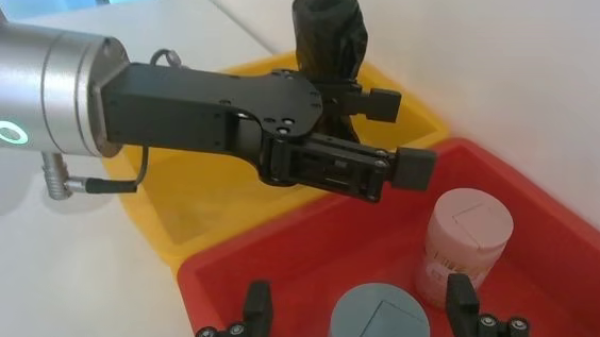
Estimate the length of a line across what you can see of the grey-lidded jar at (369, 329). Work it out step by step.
Physical span: about 4.9 cm
Edges: (330, 329), (430, 329)
Span in pixels = 430 - 330 = 100 px
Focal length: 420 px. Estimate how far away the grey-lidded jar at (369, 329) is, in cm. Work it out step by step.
Distance from the camera = focal length * physical span / span in pixels = 420 * 4.9 / 100 = 20.6 cm
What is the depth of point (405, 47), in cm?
37.0
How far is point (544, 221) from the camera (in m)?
0.29
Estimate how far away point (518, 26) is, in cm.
28.2
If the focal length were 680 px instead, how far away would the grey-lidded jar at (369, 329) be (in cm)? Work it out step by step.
Distance from the camera = focal length * physical span / span in pixels = 680 * 4.9 / 100 = 33.3 cm
